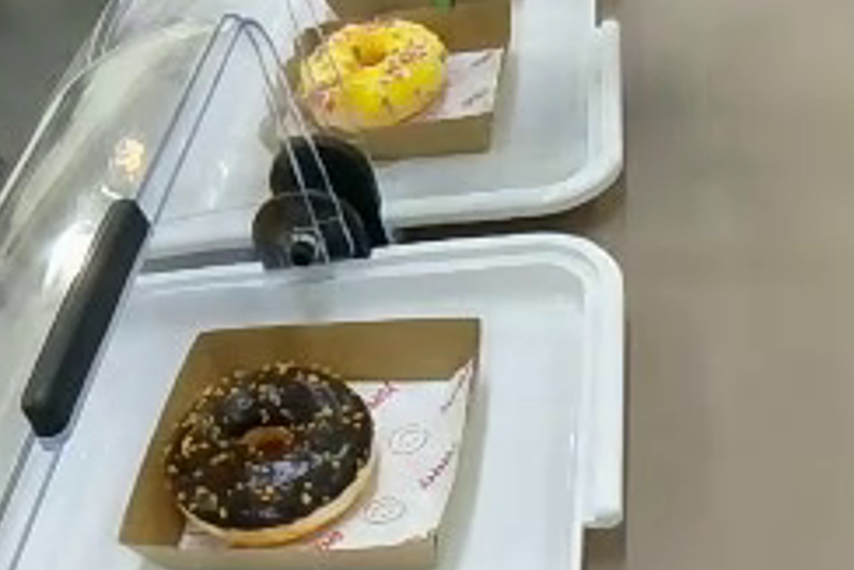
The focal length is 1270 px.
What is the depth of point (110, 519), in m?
0.572
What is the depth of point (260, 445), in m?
0.551
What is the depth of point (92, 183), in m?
0.421
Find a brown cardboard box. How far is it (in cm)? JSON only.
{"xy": [404, 351], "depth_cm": 58.4}
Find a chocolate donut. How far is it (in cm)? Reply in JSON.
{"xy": [271, 456], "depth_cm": 54.5}
